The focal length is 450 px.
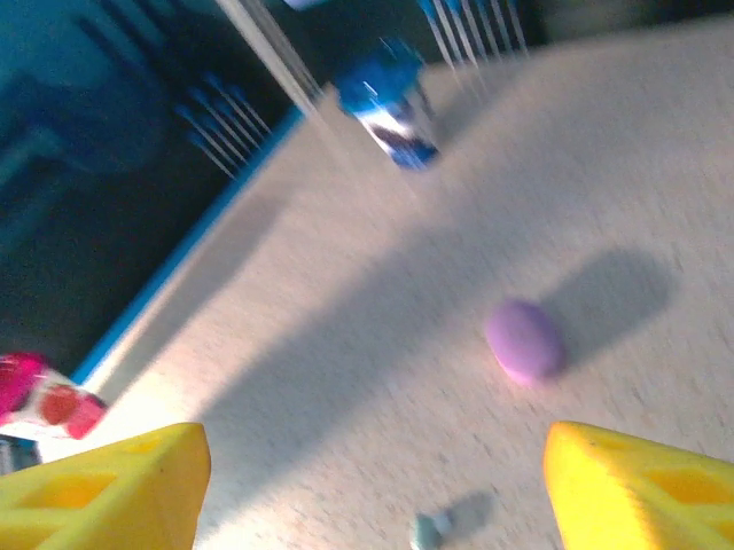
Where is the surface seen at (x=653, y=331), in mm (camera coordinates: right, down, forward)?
(174, 32, 273)

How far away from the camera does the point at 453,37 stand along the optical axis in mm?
568

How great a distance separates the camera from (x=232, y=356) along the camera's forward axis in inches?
18.82

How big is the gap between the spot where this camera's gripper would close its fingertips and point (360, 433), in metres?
0.260

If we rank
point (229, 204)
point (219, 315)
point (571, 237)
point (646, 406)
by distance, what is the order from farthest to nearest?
1. point (229, 204)
2. point (219, 315)
3. point (571, 237)
4. point (646, 406)

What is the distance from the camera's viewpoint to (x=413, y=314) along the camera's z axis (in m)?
0.381

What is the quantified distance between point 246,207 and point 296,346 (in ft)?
1.056

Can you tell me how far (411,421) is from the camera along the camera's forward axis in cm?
32.4

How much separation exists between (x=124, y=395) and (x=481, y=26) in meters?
0.623

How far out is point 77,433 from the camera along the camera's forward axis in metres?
0.527

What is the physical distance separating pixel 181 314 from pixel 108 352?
166 mm

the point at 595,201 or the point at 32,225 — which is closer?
the point at 595,201

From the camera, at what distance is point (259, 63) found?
0.775 m

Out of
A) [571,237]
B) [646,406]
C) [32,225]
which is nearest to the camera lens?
[646,406]

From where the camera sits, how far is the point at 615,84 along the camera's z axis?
16.41 inches

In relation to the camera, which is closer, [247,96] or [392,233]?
[392,233]

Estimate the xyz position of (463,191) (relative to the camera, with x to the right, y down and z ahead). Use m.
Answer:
(0.093, -0.086, 0.440)

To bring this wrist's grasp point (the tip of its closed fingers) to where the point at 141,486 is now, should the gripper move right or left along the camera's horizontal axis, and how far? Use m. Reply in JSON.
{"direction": "left", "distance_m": 0.036}

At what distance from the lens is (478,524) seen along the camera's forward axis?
0.855 feet

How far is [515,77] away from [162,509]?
54.9 centimetres

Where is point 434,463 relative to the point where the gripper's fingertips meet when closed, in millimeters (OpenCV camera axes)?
(42, 87, 203)

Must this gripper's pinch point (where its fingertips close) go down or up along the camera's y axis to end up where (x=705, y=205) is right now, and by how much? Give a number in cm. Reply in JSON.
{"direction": "up", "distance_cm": 8.5}

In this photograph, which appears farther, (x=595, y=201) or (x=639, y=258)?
(x=595, y=201)

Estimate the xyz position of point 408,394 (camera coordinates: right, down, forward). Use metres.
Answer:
(0.030, 0.086, 0.337)

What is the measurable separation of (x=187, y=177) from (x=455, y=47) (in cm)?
45.6

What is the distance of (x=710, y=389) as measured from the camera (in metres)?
0.240

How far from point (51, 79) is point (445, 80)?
519 mm
